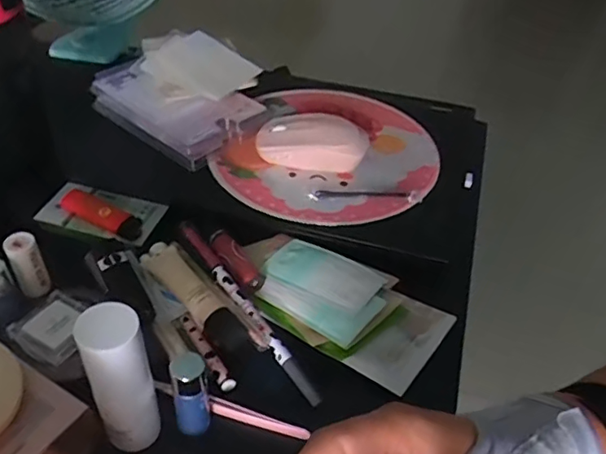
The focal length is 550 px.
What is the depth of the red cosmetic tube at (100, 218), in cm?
45.5
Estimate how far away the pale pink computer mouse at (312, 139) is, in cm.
49.4
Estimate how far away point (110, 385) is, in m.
0.285
